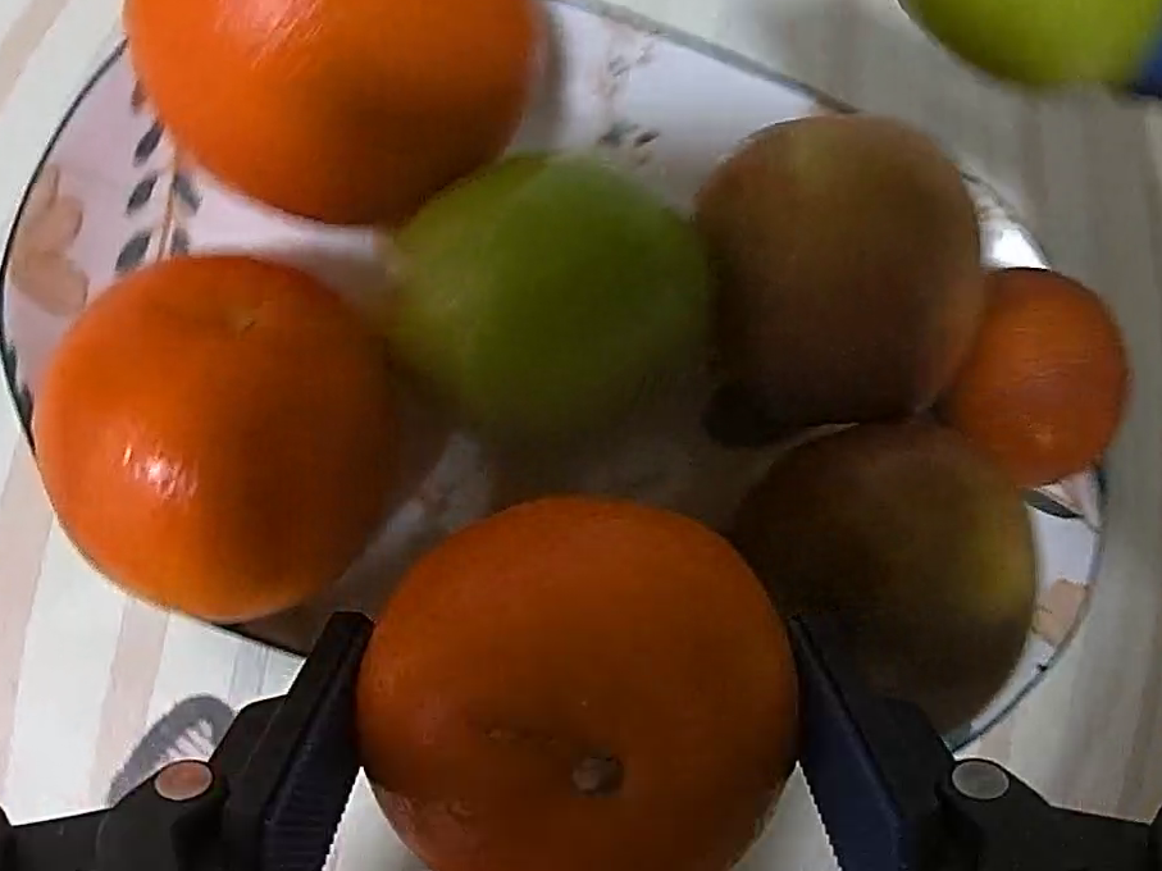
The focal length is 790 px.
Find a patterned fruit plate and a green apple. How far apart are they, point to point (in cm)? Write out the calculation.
Patterned fruit plate: at (630, 94), depth ≈ 18.6 cm
Green apple: at (552, 296), depth ≈ 12.5 cm
Difference across the image ≈ 6.5 cm
Depth difference = 18.6 - 12.5 = 6.1 cm
Straight-line distance = sqrt(difference across the image^2 + depth difference^2) = sqrt(6.5^2 + 6.1^2) = 8.9 cm
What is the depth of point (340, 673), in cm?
9.6
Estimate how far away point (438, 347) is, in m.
0.126
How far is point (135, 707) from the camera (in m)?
0.145
